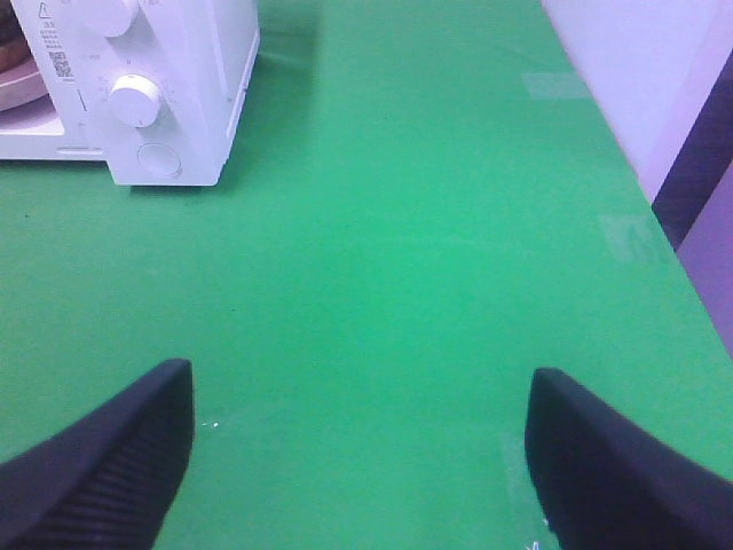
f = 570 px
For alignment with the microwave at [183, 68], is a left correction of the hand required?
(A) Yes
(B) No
A
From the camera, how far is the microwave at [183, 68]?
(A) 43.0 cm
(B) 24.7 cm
A
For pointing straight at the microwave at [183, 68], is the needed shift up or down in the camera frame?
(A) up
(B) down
A
